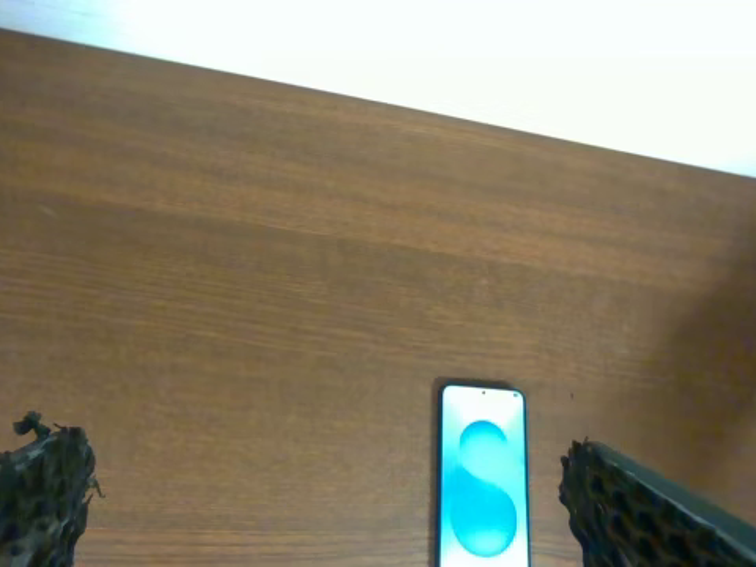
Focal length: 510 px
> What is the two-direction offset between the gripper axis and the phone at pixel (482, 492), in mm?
It's 117 millimeters right and 259 millimeters down.
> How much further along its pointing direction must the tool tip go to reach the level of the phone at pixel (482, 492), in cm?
22.6 centimeters in the pointing direction.
